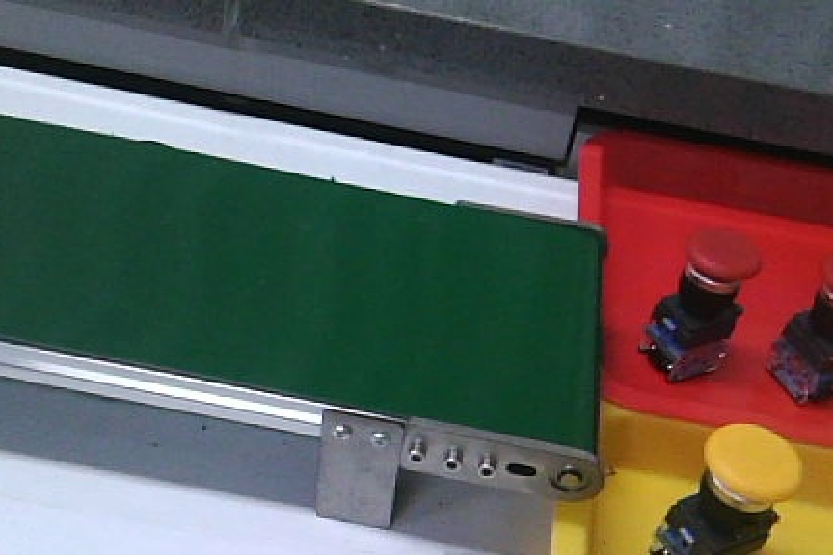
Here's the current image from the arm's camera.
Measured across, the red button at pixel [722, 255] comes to 35 mm.
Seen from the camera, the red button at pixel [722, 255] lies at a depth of 459 mm.
